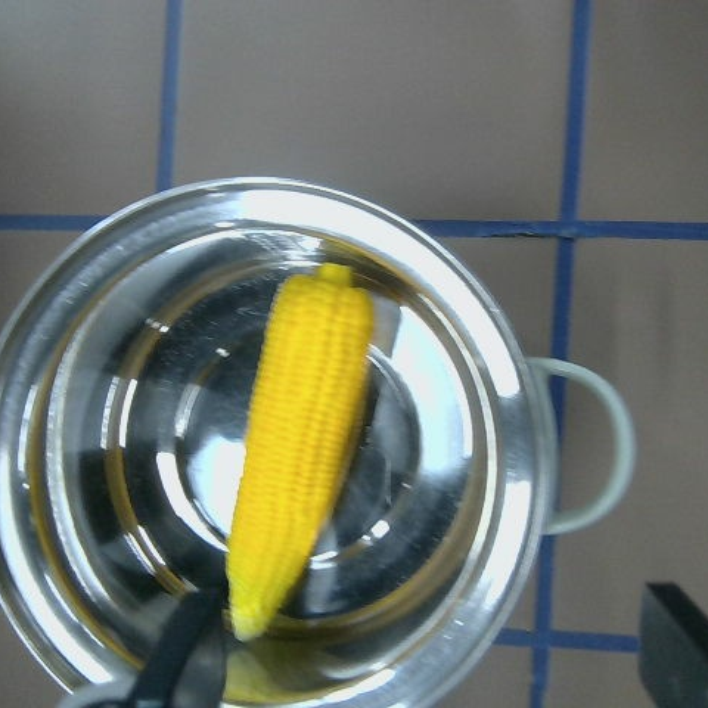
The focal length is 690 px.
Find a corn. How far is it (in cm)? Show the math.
Pixel: (301, 444)
Edge pixels: (257, 636), (337, 265)
Size in pixels = sqrt((337 - 257)^2 + (636 - 265)^2) = 380 px
Physical size: about 18.2 cm
Depth = focal length * physical size / size in pixels = 690 * 18.2 / 380 = 33.0 cm
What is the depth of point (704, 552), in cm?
38.6
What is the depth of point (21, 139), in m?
0.428
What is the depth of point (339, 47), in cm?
40.7
